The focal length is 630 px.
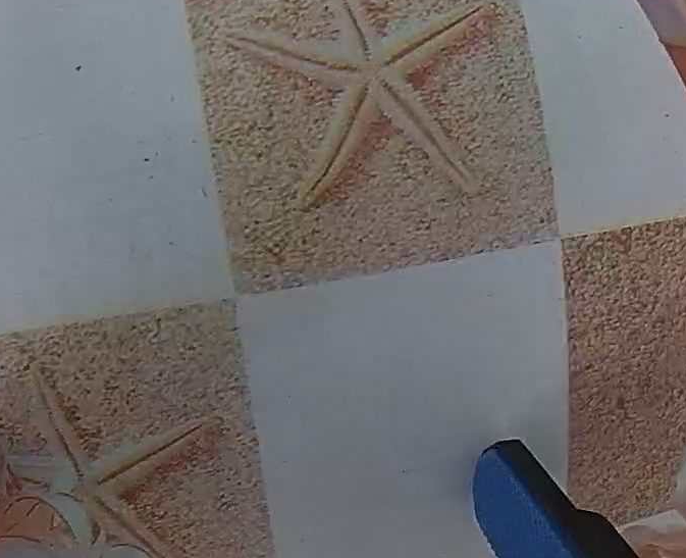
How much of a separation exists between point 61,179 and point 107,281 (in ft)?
0.08

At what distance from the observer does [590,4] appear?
0.13 m

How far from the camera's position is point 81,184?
11.7 centimetres

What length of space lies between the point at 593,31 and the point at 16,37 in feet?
0.43

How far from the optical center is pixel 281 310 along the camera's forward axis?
12.9 centimetres

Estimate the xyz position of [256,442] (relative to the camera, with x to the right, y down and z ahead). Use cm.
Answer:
(-1.8, 3.6, 13.3)

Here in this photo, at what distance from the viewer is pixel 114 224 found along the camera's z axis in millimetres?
120

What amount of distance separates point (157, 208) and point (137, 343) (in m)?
0.03

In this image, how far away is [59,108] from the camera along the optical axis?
0.372 ft

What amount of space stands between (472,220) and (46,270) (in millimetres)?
91

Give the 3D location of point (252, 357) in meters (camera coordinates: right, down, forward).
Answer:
(-0.019, 0.016, 0.130)

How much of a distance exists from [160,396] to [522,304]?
8.3cm

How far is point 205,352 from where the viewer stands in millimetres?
127

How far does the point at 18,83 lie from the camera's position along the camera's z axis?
11.1cm

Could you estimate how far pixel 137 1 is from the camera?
11.3cm

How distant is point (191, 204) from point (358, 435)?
0.06 m

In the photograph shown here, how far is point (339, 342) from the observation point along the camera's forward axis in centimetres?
13.3

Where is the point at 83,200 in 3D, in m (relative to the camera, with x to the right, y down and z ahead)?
(-0.052, -0.016, 0.117)
